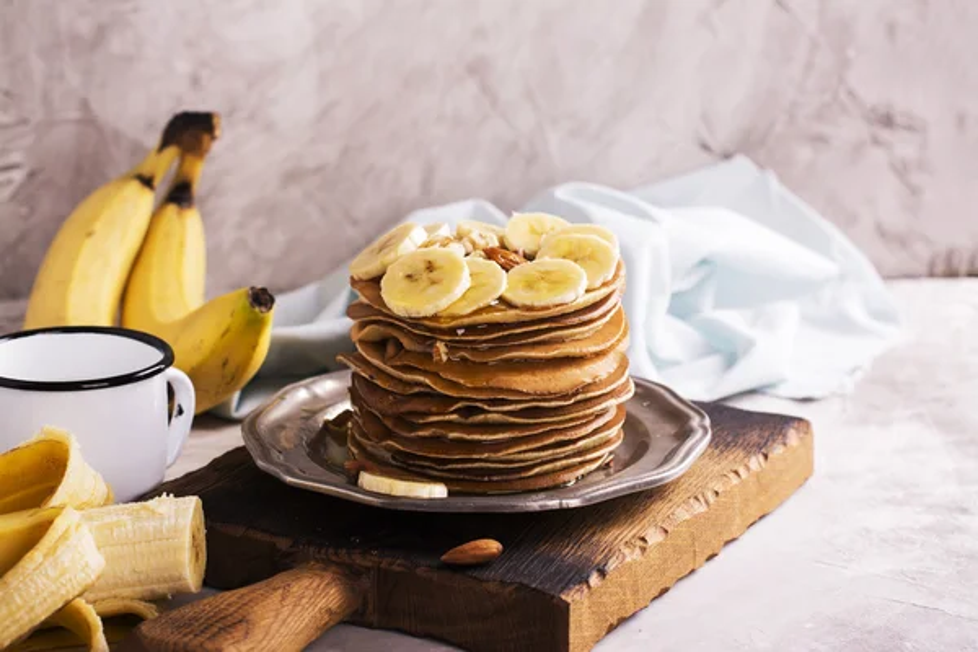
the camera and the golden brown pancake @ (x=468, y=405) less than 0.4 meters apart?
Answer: no
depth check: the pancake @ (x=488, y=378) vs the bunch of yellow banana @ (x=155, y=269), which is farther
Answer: the bunch of yellow banana
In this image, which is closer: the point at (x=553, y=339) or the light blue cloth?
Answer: the point at (x=553, y=339)
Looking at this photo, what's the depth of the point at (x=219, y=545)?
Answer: 0.754 meters
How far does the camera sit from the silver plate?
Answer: 0.775 meters
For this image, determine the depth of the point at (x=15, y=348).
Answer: 0.810 meters
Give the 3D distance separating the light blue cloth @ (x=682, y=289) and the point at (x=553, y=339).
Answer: 0.292 meters
